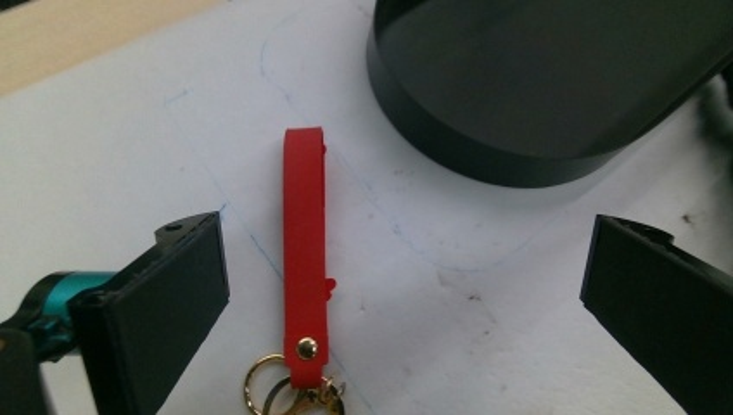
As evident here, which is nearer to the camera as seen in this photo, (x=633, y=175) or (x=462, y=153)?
(x=462, y=153)

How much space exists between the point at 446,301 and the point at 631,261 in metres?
0.084

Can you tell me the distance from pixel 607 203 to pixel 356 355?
137mm

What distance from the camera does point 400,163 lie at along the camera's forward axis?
7.10 inches

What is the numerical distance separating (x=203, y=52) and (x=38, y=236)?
116 millimetres

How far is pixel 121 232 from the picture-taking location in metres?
0.161

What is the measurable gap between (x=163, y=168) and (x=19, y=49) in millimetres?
139

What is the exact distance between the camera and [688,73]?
20.9 centimetres

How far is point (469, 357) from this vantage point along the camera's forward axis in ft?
0.489

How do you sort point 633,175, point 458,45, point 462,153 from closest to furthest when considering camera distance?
1. point 462,153
2. point 633,175
3. point 458,45

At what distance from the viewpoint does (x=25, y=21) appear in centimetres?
22.7

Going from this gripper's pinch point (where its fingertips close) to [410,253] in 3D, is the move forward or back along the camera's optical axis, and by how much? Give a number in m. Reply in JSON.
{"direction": "forward", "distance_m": 0.050}

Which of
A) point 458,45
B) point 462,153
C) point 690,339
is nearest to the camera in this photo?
point 690,339

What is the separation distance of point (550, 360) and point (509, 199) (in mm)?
71

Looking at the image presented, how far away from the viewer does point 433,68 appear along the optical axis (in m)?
0.199

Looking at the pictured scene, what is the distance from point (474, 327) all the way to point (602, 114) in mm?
132

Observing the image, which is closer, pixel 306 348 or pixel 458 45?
pixel 306 348

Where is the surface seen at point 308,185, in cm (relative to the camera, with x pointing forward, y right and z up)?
(16.0, -2.5, 0.9)

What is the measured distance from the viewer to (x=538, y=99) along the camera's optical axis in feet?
0.644

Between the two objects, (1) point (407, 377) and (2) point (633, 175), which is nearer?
(1) point (407, 377)

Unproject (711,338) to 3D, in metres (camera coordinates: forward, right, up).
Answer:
(0.064, 0.059, -0.022)

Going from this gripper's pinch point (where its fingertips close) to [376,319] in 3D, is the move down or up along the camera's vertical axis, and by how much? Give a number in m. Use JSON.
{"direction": "down", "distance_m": 0.038}

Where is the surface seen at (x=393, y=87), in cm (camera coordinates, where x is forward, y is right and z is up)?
(16.7, 1.2, 5.4)

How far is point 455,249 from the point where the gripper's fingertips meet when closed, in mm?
61

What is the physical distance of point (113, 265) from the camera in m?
0.156

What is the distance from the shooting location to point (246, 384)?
0.140m

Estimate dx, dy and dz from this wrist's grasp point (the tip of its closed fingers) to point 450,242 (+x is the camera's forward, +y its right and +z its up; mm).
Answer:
(53, 27, -8)
